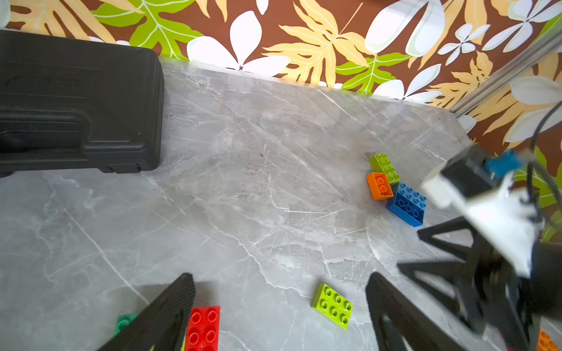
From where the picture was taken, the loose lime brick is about 26.6 cm away.
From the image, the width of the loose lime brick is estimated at 3.2 cm.
